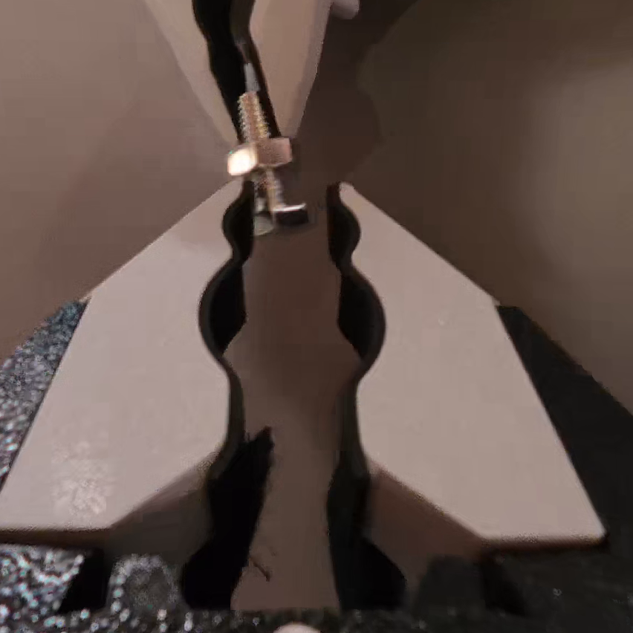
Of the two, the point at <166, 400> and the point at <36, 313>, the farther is the point at <36, 313>.
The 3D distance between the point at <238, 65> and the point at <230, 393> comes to 4 inches.
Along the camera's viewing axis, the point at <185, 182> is 9 inches out.
